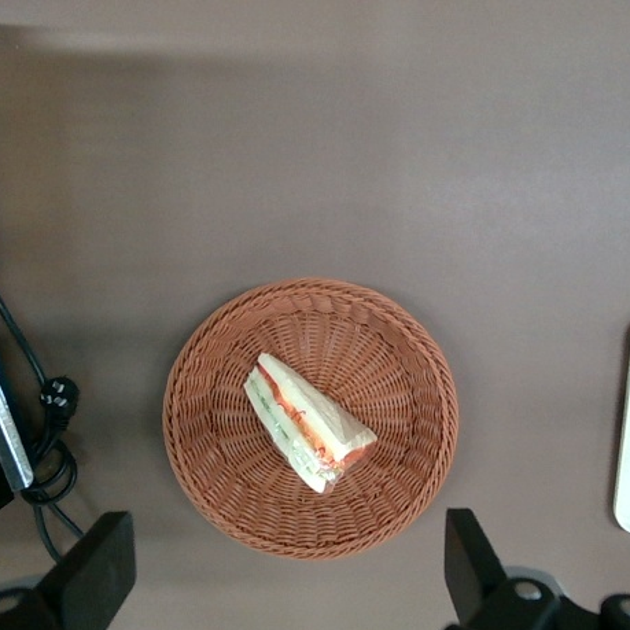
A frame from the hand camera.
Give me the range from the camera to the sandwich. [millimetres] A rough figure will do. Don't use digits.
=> four hundred eighty-six millimetres
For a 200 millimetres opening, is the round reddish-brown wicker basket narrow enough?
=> no
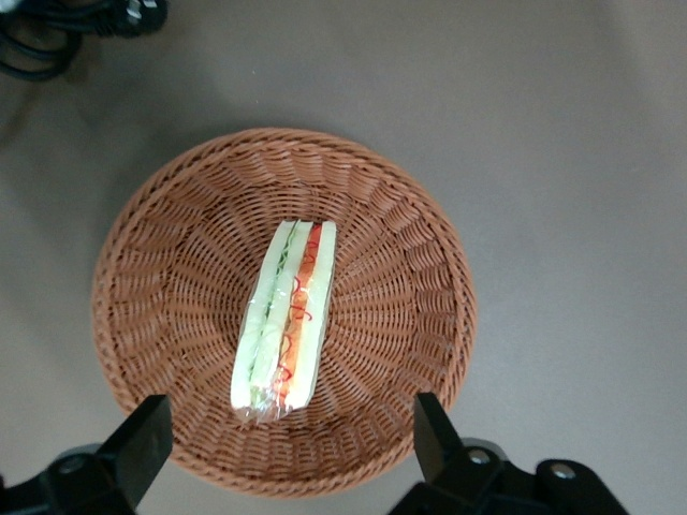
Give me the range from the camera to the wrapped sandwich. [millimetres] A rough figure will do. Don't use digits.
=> two hundred seventy-seven millimetres
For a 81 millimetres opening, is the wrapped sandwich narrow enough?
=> yes
